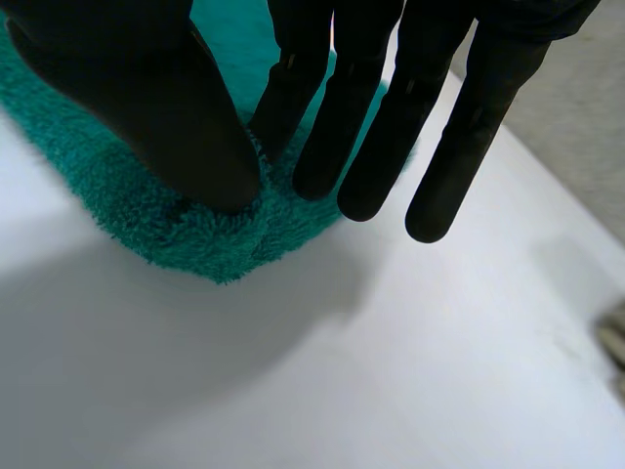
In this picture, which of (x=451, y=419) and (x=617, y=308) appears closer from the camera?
(x=451, y=419)

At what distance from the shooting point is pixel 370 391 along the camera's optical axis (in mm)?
151

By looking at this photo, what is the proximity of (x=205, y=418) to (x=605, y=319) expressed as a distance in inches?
13.74

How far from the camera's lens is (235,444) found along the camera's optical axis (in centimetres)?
11.5

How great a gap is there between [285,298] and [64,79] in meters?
0.111

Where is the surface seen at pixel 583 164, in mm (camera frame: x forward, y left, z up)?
(538, -387, 94)

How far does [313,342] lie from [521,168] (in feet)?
1.443

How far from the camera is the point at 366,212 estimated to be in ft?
0.438

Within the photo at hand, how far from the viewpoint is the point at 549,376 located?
0.224 m

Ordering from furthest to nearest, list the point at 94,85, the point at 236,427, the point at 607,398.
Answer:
the point at 607,398, the point at 236,427, the point at 94,85

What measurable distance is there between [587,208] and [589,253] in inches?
6.79

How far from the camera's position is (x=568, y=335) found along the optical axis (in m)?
0.267

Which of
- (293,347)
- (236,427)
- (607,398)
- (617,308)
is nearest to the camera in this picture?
(236,427)

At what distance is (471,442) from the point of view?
0.535 ft

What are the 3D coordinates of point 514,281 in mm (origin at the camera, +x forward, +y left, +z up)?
(271, -145, -36)

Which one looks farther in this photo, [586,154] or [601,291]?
[586,154]

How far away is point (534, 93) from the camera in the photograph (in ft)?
1.791

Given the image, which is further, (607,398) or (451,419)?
(607,398)

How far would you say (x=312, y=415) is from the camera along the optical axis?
5.24 inches

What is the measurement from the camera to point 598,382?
25.0cm

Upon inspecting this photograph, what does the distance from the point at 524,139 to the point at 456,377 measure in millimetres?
508

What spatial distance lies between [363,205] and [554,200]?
1.476 feet

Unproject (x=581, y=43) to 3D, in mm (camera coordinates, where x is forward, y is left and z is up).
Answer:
(499, -357, 246)
